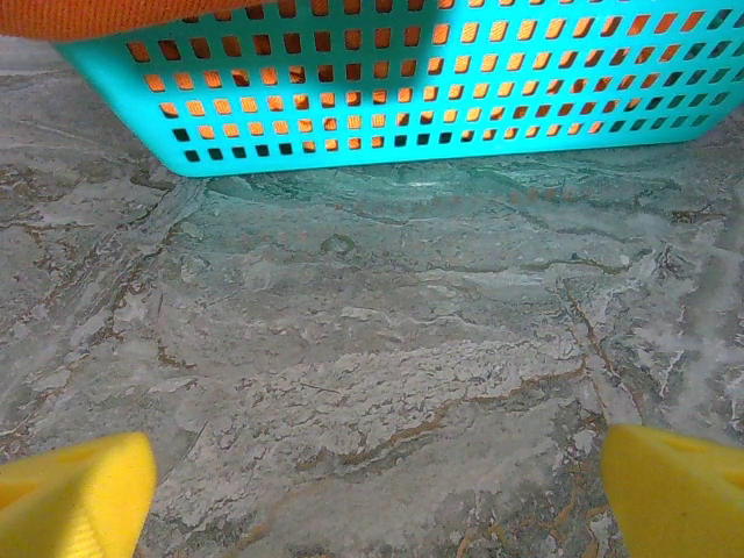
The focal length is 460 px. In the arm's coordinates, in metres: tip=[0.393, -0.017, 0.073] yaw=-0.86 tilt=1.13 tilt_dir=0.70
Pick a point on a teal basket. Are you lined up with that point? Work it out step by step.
Teal basket: pixel (384, 116)
Where the gripper would land if it went straight down: (378, 513)
Gap right in the image: about 0.006 m
Gap up in the image: about 0.145 m
Image right, in the arm's axes = (cos(yaw), sin(yaw)) = (cos(-0.86), sin(-0.86)) = (0.652, -0.758)
Image up, in the arm's axes = (-sin(yaw), cos(yaw)) = (0.758, 0.652)
Move = gap right * image right + gap up * image up = 0.006 * (0.652, -0.758) + 0.145 * (0.758, 0.652) = (0.114, 0.090) m
Target = tip + move = (0.393, -0.017) + (0.114, 0.090) = (0.507, 0.073) m
Distance to move = sqrt(0.114^2 + 0.090^2) = 0.145 m
Lined up (within 0.02 m)? 0.145 >= 0.02, so no
